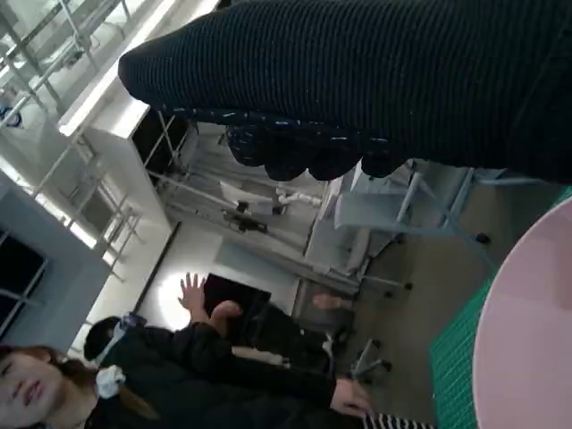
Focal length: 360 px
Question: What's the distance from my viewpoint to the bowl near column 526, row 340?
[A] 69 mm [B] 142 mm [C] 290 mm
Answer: [C] 290 mm

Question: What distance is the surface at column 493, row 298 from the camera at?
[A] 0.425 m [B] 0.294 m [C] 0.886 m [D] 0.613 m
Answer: [B] 0.294 m

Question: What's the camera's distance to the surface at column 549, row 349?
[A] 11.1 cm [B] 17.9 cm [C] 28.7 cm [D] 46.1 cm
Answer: [C] 28.7 cm

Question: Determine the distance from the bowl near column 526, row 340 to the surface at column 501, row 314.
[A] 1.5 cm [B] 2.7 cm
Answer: [B] 2.7 cm

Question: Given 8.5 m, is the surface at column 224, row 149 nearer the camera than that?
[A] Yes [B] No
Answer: [A] Yes

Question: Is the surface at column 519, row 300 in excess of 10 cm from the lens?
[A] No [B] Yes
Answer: [B] Yes

